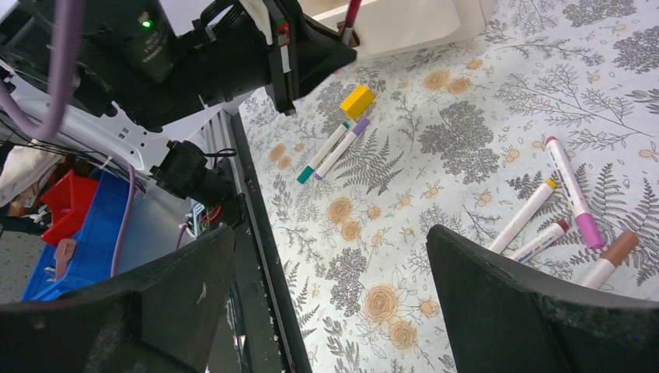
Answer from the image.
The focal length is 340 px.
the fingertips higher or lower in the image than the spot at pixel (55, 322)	Higher
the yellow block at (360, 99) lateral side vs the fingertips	Right
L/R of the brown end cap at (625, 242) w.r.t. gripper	Right
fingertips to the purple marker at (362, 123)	15.8 in
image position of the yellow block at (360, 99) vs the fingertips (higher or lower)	Higher
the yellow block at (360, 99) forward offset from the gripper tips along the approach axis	14.6 in
